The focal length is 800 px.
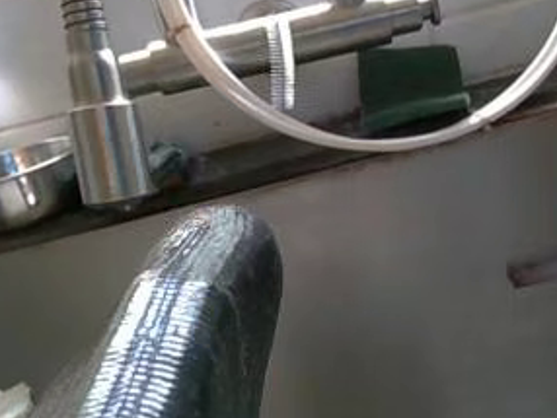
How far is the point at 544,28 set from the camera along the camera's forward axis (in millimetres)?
471

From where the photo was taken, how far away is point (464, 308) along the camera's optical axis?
480mm

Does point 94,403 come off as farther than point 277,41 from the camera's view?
No

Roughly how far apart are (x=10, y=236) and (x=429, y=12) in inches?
10.70

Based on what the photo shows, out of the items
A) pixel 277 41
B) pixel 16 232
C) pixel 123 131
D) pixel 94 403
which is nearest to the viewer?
pixel 94 403

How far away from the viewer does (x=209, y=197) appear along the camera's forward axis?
0.451 metres

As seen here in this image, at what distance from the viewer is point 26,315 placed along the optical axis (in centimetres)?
47.7

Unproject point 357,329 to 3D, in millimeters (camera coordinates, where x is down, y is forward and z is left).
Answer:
(75, 484, -49)

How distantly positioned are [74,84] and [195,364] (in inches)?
8.64

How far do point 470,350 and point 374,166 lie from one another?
0.467 feet

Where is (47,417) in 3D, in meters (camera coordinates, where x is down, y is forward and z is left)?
(0.016, 0.064, 0.018)

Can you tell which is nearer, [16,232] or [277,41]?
[277,41]

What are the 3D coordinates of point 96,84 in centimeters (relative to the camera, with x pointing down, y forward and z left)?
(-4.1, 26.8, 5.9)

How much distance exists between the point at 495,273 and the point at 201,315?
427mm

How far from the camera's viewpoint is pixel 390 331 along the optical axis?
48.5 centimetres

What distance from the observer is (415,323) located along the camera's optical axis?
0.483 m

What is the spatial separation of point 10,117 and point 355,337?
248mm

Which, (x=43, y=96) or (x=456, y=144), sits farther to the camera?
(x=43, y=96)

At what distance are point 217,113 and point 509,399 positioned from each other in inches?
10.45

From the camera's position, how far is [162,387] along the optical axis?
6.3cm

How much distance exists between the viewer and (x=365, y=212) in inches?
17.99

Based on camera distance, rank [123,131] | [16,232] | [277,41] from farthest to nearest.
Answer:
[16,232]
[277,41]
[123,131]

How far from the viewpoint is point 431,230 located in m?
0.462
